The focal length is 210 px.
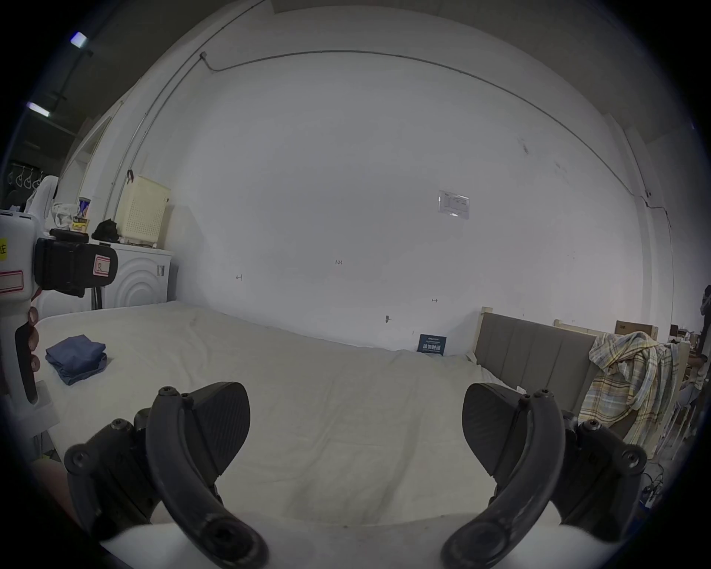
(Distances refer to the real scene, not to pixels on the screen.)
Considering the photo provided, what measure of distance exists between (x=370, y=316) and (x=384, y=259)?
1.131 ft

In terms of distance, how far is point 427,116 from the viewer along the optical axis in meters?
1.223

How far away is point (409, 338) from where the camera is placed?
4.004 ft

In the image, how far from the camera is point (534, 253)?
119.0 cm

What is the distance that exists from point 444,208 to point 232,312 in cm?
155.2

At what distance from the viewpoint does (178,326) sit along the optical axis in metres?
0.734

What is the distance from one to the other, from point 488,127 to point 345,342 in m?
2.040

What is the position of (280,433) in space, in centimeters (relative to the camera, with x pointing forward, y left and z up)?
(36.3, 16.2, -32.1)

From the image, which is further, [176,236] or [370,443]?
[176,236]

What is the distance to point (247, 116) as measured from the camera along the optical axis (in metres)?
1.271

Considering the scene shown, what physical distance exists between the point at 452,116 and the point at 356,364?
1895mm

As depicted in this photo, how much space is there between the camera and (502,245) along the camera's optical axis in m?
1.203

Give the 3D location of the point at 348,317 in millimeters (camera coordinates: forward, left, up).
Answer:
(1231, 39, -194)

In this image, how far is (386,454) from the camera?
350 mm

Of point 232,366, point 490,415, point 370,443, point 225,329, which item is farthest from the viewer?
point 225,329

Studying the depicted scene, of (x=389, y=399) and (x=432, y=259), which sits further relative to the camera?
(x=432, y=259)

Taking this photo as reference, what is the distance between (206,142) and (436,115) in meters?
1.957

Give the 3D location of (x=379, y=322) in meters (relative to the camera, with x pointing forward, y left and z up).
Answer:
(1.226, -0.142, -0.222)

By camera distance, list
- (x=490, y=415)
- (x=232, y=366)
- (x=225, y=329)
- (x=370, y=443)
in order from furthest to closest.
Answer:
(x=225, y=329)
(x=232, y=366)
(x=370, y=443)
(x=490, y=415)

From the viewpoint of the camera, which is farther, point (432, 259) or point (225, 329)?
point (432, 259)

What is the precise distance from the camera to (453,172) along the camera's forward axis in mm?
1217

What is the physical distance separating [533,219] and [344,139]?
1.537 metres

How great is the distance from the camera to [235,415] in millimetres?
74
